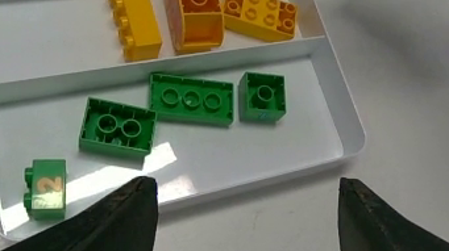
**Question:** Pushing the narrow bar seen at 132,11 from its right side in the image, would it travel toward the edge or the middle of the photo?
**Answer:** The edge

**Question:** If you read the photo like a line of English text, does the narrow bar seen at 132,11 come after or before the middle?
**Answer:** Before

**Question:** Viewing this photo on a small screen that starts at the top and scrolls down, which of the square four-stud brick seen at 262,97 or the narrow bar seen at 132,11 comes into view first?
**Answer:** The narrow bar

